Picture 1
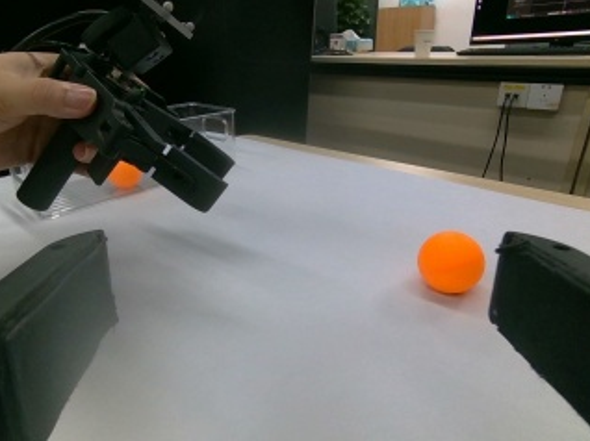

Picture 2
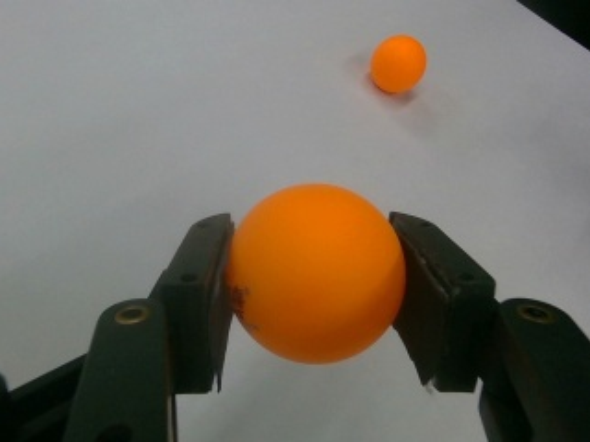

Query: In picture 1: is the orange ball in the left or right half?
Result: Right.
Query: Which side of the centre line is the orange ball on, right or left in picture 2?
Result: Right.
